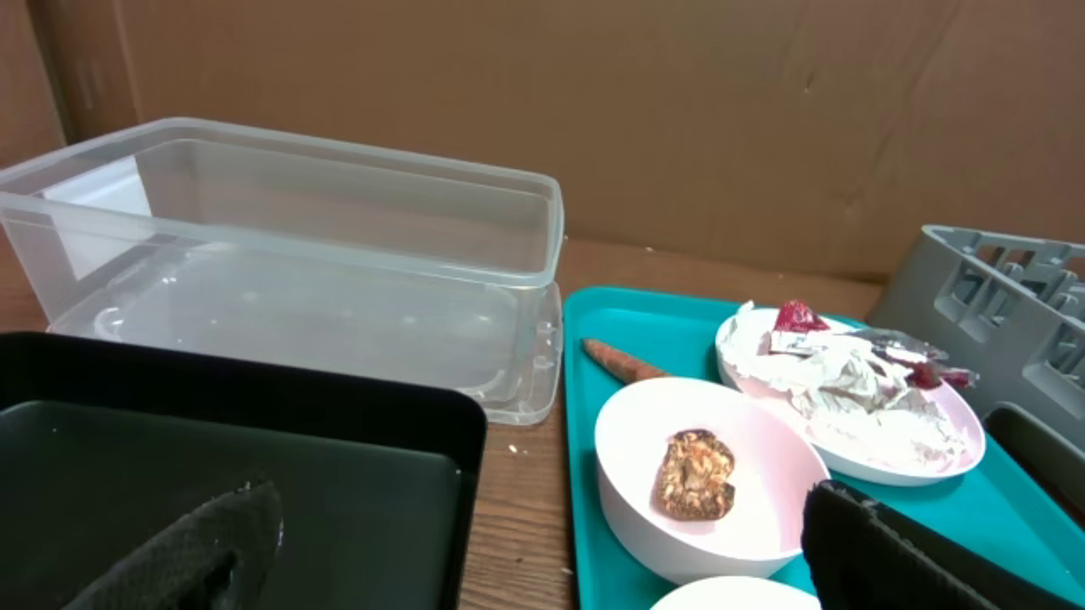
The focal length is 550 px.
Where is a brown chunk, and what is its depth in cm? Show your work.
Position in the image: (695, 492)
Endpoints: (658, 475), (729, 475)
Size in the image = 729 − 658 = 71 px
Real size ≈ 3.9 cm
Depth = focal length × real size / size in the image = 550 × 3.9 / 71 = 30.2 cm
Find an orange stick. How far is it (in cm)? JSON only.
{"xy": [604, 353], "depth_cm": 40.2}
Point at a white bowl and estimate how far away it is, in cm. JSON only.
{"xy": [755, 536], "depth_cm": 28.9}
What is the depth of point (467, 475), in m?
0.302
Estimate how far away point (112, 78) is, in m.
0.554
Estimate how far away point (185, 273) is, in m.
0.311
